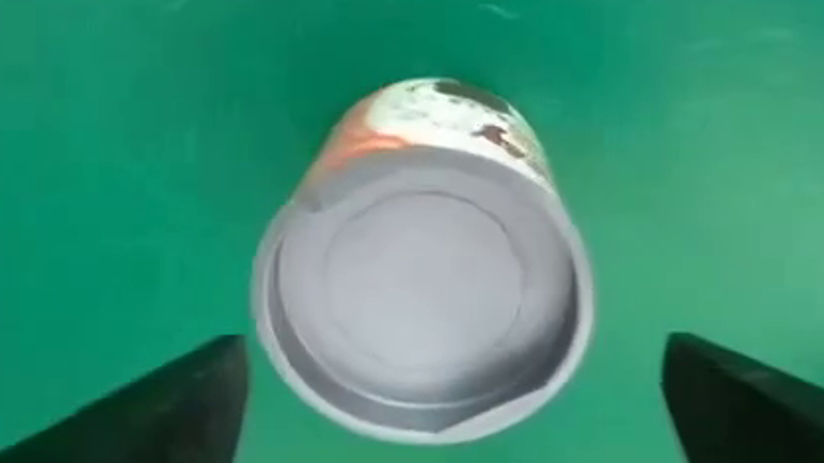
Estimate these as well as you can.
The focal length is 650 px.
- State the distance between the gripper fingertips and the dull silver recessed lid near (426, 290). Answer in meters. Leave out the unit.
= 0.026
